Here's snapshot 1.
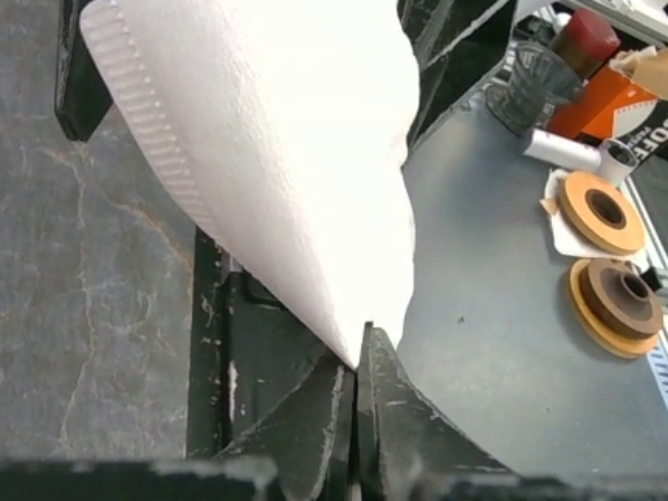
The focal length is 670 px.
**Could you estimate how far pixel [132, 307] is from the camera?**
18.4 in

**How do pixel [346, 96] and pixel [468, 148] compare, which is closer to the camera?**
pixel [346, 96]

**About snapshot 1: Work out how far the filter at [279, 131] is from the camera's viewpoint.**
3.9 in

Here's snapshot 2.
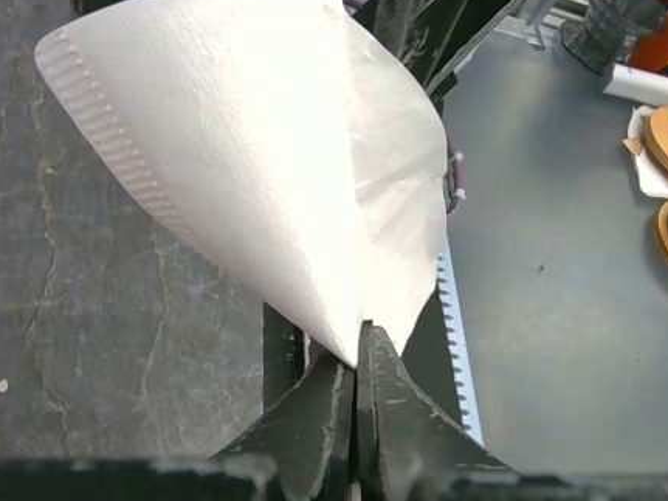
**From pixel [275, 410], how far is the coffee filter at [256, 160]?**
1.8 in

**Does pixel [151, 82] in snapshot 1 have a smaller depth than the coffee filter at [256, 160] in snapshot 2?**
yes

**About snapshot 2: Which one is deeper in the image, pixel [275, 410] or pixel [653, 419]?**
pixel [653, 419]

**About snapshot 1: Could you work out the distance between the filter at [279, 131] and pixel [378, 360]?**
1.7 in

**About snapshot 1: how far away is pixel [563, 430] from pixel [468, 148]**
13.6 in

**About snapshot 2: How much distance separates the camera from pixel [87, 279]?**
17.2 in

